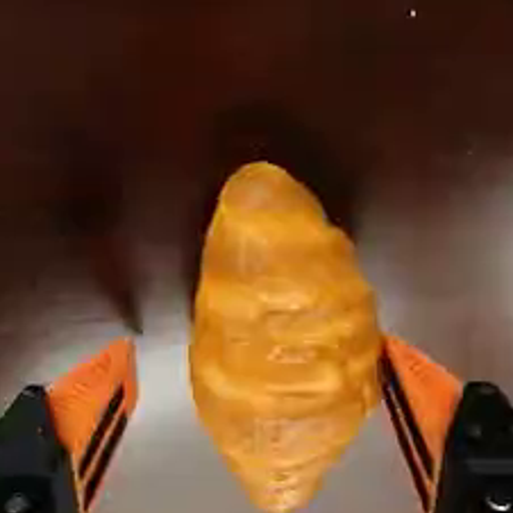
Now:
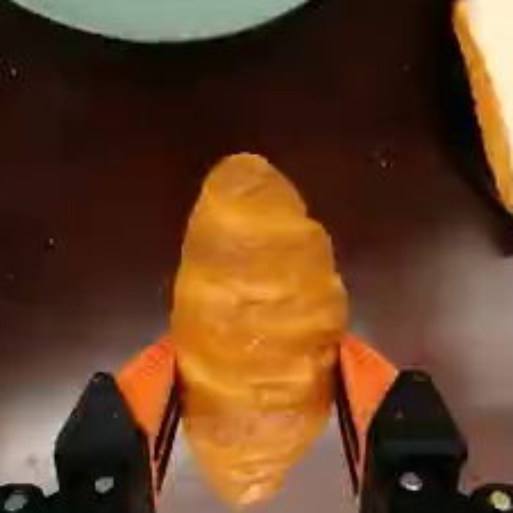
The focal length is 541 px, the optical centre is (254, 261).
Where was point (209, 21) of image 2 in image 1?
out of view
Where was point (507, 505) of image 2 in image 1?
on the gripper
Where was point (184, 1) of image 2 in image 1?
out of view
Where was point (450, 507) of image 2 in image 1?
on the gripper
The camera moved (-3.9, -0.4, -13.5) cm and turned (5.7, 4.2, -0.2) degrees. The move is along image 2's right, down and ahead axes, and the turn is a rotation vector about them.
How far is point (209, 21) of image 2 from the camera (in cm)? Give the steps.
Same point in image 1: out of view, so can't triangulate
Depth by eye ≈ 23.7 cm
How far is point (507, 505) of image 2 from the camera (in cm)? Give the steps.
Same point in image 1: it moves with the camera, so can't triangulate
Depth by eye ≈ 11.9 cm
